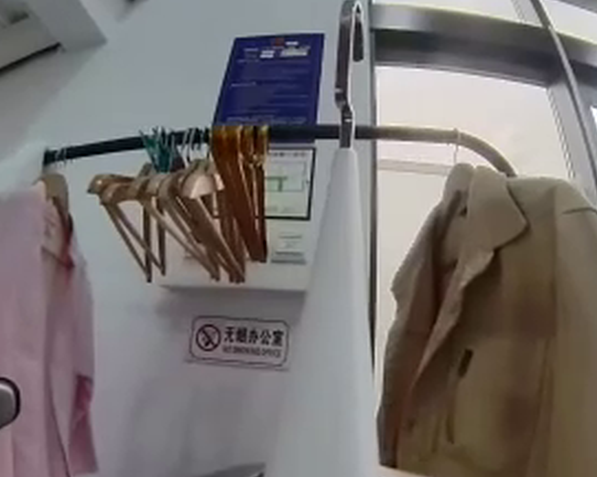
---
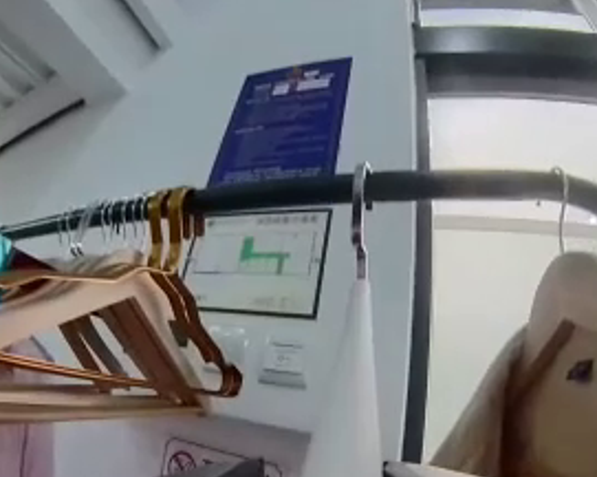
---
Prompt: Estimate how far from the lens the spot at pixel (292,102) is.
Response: 806 millimeters

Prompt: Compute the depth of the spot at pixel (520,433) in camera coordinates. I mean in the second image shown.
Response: 198 millimeters

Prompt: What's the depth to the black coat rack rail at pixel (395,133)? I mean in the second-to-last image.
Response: 531 millimeters

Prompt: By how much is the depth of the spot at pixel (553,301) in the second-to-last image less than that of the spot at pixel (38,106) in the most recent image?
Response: 1232 millimeters

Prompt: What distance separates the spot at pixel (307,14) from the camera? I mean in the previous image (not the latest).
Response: 1108 millimeters

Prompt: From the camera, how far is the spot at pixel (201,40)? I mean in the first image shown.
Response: 1126 millimeters

